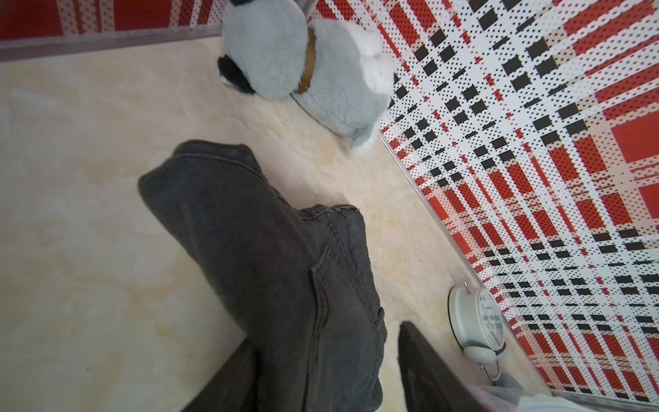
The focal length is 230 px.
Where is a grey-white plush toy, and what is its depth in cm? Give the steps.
Position in the image: (307, 71)
Edge pixels: (222, 36), (390, 99)
Size in the image = √((390 - 222)² + (99 - 36)²) = 179 px
Actual size ≈ 22.6 cm
Distance = focal length × actual size / size in the image = 230 × 22.6 / 179 = 29.0 cm
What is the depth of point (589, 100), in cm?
36.0
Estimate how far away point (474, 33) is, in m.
0.38
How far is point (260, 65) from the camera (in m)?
0.28
